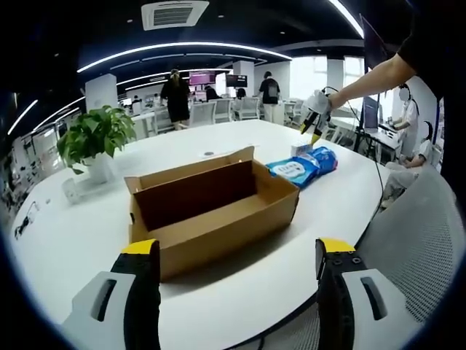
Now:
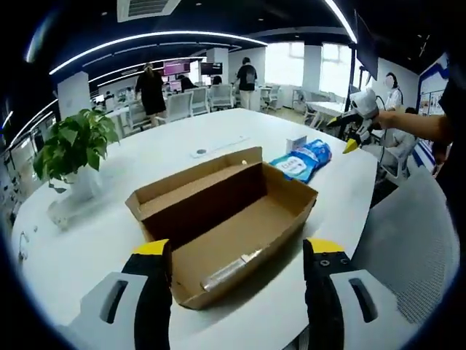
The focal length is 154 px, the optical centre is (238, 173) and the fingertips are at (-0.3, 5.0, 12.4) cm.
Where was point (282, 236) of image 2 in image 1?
[254, 226]
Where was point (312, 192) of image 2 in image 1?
[292, 188]
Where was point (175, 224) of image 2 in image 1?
[165, 205]
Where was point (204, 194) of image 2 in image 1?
[194, 182]
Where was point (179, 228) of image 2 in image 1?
[168, 210]
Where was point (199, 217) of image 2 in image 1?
[187, 202]
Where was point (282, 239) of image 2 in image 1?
[256, 230]
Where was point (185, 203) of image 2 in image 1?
[173, 186]
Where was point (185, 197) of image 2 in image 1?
[173, 181]
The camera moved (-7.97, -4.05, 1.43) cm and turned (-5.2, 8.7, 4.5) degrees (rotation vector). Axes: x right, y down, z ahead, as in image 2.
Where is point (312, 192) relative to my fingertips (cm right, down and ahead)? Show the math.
In image 1: (292, 188)
Lens distortion: too large to triangulate
Depth by eye ≈ 27.1 cm
Right of the camera ≈ 14.3 cm
Down from the camera ≈ 3.7 cm
Offset = (right, down, depth) − fingertips = (14.3, 3.7, 27.1) − (-0.3, 5.0, 12.4) = (14.6, -1.3, 14.7) cm
Between the fingers? no
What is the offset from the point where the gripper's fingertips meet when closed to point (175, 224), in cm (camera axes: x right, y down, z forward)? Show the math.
In image 1: (165, 205)
Lens distortion: too large to triangulate
Depth by eye ≈ 25.4 cm
Right of the camera ≈ -11.5 cm
Down from the camera ≈ 9.3 cm
Offset = (right, down, depth) − fingertips = (-11.5, 9.3, 25.4) − (-0.3, 5.0, 12.4) = (-11.2, 4.3, 13.0) cm
Between the fingers? no
